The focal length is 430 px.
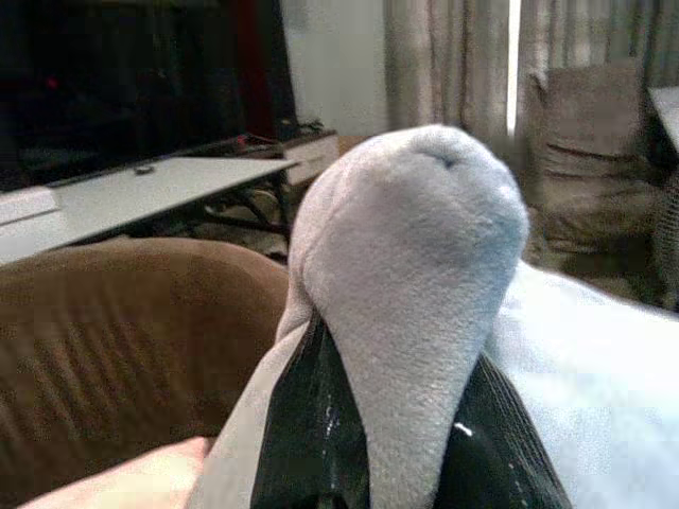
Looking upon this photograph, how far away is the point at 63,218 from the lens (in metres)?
1.072

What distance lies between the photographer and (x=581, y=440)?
0.085m

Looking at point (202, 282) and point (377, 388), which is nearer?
point (377, 388)

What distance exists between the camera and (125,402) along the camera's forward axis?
73.1 cm

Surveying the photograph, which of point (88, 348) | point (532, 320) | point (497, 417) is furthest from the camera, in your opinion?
point (88, 348)

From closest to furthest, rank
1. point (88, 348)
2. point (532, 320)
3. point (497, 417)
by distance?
point (497, 417), point (532, 320), point (88, 348)

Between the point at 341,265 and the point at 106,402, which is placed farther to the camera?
the point at 106,402

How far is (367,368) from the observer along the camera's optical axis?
0.062 metres

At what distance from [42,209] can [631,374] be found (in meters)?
1.344

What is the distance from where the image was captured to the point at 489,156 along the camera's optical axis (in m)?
0.065

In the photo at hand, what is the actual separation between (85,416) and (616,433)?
0.811 m

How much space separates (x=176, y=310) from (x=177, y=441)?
23.1 cm

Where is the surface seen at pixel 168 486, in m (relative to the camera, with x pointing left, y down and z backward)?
(0.215, 0.286, -0.539)

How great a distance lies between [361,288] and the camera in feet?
0.209

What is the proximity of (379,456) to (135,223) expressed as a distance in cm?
104.4

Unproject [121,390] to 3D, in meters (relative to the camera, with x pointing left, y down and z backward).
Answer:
(0.370, 0.227, -0.730)

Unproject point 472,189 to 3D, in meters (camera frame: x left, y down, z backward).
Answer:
(-0.019, -0.009, -0.061)

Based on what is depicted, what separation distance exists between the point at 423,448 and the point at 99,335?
79.8 cm

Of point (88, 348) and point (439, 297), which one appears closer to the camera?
point (439, 297)

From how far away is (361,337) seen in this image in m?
0.063

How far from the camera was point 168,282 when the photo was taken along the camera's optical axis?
2.515 feet

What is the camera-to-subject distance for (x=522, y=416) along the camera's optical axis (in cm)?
6.2

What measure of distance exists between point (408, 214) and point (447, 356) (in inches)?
0.81
